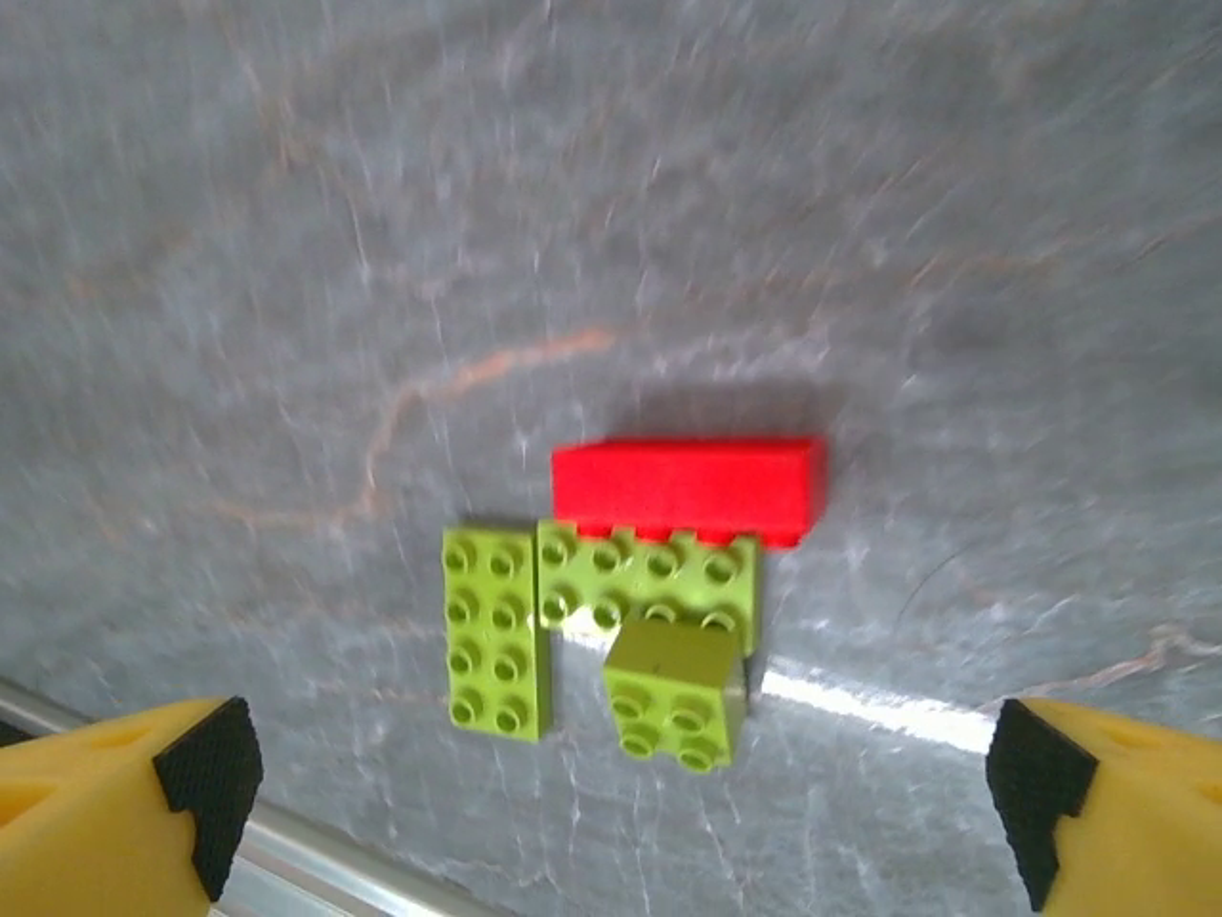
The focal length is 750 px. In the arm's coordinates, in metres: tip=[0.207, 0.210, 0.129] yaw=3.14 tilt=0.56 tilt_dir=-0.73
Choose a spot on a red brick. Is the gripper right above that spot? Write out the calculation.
Red brick: pixel (688, 490)
Where the gripper would land: (805, 549)
Offset right in the image ≈ -0.021 m
Offset up in the image ≈ 0.019 m
Image right, in the arm's axes = (cos(yaw), sin(yaw)) = (cos(3.14), sin(3.14)) = (-1.000, 0.002)
Image up, in the arm's axes = (-sin(yaw), cos(yaw)) = (-0.002, -1.000)
Move = offset right · image right + offset up · image up = -0.021 · (-1.000, 0.002) + 0.019 · (-0.002, -1.000) = (0.021, -0.019) m
New position = tip + move = (0.207, 0.210) + (0.021, -0.019) = (0.228, 0.191) m
Distance to move = √(0.021² + (-0.019)²) = 0.028 m
Lined up (within 0.02 m)? 0.028 ≥ 0.02, so no
